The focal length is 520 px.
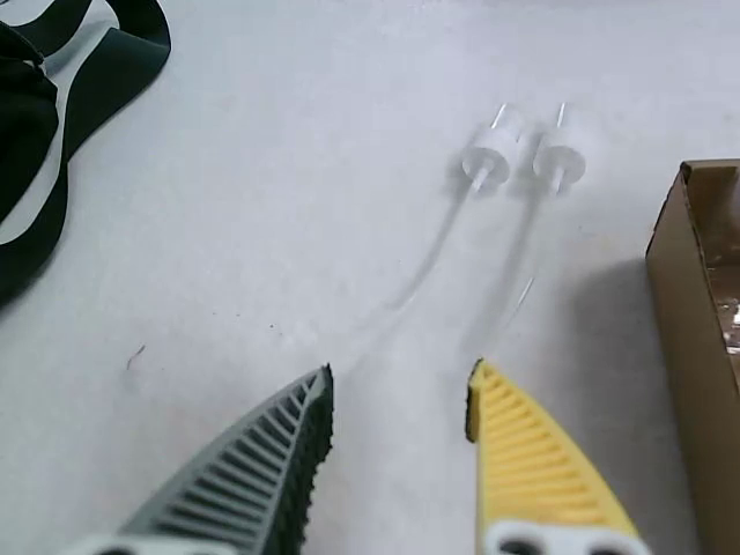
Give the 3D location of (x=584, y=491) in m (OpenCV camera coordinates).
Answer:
(0.035, 0.035, 0.086)

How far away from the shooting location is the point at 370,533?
0.183 metres

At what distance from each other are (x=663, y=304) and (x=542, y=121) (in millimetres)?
129

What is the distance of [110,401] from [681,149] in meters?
0.296

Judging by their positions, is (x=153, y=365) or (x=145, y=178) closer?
(x=153, y=365)

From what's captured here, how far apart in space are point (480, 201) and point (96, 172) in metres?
0.234

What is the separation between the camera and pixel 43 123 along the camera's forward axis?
12.68 inches

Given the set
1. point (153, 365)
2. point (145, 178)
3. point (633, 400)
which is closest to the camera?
point (633, 400)

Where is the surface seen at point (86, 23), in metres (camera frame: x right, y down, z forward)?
(-0.221, -0.199, 0.406)

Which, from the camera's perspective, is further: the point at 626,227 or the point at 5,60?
the point at 5,60

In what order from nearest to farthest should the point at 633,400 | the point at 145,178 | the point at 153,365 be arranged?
1. the point at 633,400
2. the point at 153,365
3. the point at 145,178

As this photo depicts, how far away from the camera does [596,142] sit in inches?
10.82

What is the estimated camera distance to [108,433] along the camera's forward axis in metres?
0.218

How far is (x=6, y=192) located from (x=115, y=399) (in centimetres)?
16.5

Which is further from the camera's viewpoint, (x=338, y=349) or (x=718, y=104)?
(x=718, y=104)

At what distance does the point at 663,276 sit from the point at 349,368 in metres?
0.130

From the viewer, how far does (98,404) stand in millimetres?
227

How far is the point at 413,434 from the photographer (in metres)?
0.200

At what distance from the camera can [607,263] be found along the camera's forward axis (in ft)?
0.758

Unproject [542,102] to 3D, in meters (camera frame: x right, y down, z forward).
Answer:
(0.098, -0.101, 0.299)

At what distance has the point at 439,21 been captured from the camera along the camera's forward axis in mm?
362

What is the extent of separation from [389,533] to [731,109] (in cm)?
27.2

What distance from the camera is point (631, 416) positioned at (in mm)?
192
